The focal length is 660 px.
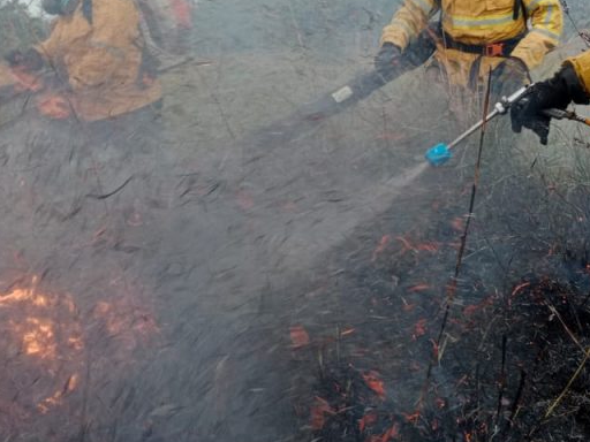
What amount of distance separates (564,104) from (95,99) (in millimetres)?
3861

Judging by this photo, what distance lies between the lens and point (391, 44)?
5469 millimetres

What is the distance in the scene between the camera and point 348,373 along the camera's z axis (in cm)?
299

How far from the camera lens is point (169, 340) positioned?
10.8 ft

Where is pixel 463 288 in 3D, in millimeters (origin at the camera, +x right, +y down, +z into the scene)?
(921, 358, 3591)

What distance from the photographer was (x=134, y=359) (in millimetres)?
3168

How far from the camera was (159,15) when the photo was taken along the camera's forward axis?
18.3 ft

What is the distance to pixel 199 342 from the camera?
326 centimetres

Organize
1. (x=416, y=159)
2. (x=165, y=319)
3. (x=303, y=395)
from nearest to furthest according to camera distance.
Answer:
(x=303, y=395) → (x=165, y=319) → (x=416, y=159)

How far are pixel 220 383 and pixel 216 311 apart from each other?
0.53 meters

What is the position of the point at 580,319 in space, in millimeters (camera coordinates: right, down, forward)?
(1384, 470, 3191)

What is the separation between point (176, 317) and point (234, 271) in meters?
0.52

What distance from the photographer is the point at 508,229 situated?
4.18 metres

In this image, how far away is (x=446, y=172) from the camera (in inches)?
194

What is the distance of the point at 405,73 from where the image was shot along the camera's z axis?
5.73 m

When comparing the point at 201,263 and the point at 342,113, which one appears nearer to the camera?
the point at 201,263

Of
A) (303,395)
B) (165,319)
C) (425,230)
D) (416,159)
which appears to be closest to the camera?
(303,395)

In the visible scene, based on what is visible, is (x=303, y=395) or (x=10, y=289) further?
(x=10, y=289)

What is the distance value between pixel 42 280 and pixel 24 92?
247 centimetres

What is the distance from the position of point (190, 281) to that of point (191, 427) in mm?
1050

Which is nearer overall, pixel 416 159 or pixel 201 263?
pixel 201 263

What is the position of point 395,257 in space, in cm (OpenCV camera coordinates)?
(60, 21, 392)

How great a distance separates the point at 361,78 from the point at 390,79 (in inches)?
9.9
